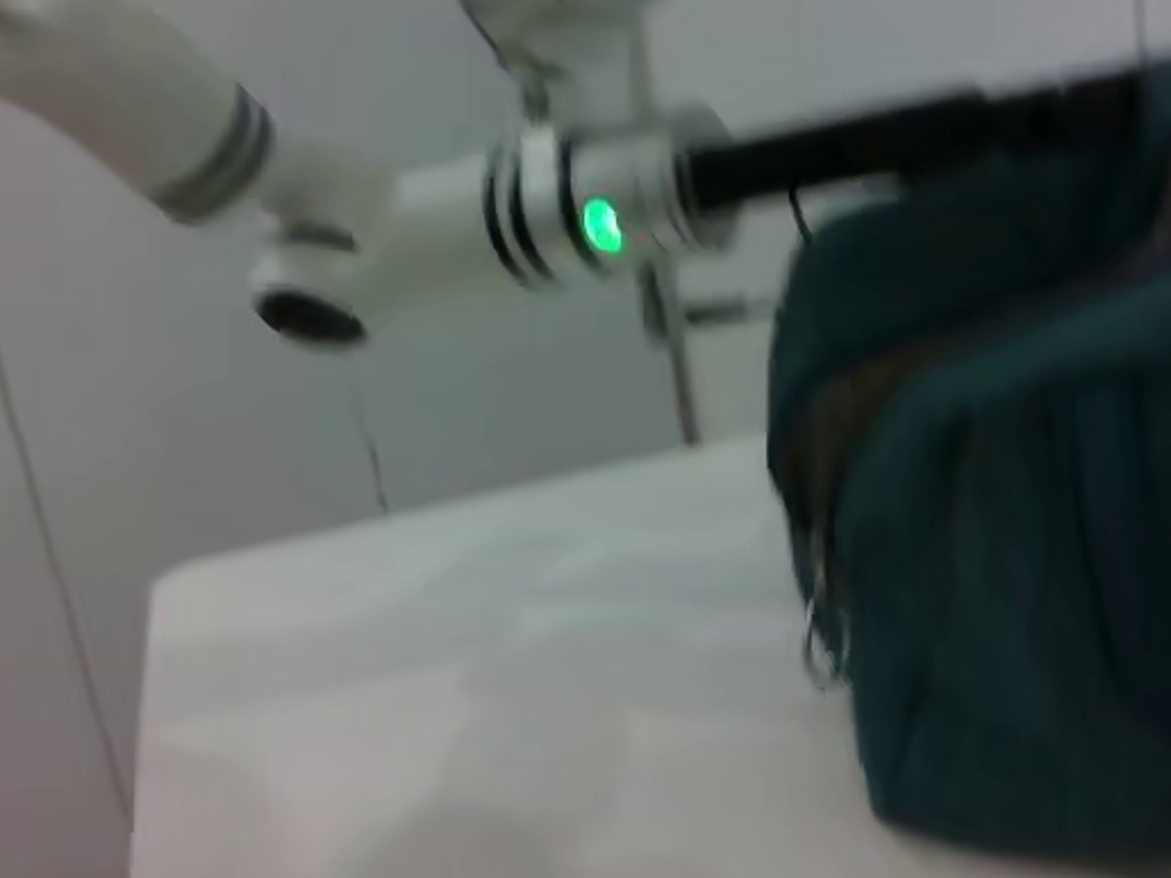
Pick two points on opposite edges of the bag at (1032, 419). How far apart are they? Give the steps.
Actual size ≈ 21.2 cm
Opposite edges: (1032, 153), (1032, 854)
Size in pixels = 854 − 153 = 701 px
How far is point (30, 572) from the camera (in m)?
1.594
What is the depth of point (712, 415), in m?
1.488
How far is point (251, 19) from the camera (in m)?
1.356
